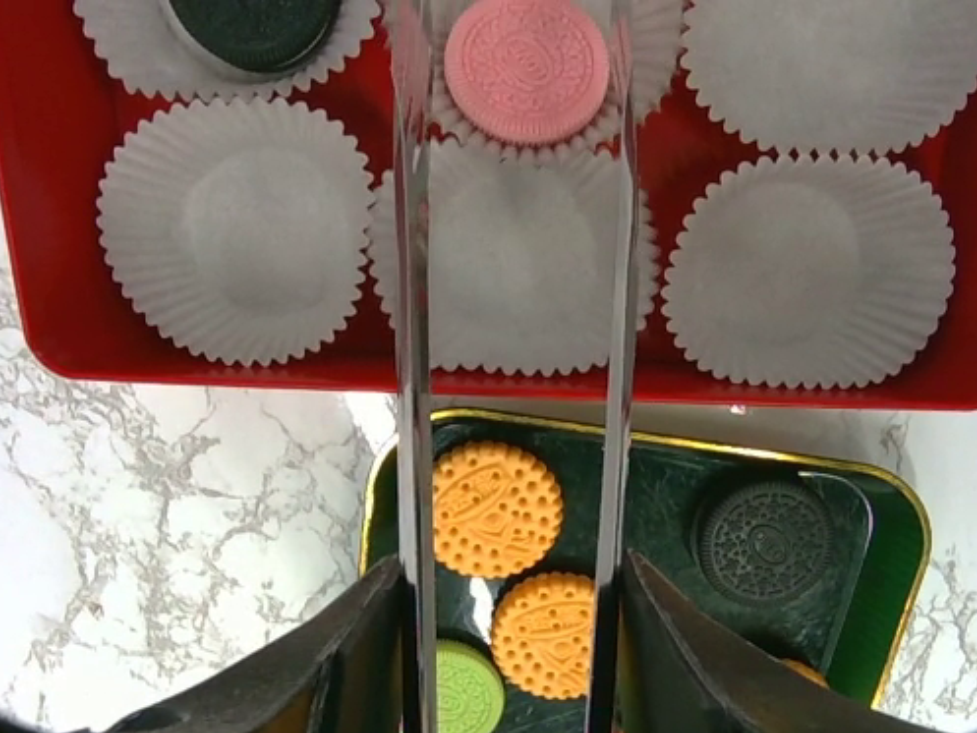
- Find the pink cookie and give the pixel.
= (527, 67)
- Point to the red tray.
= (14, 236)
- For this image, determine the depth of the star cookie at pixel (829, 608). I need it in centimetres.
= Not in frame
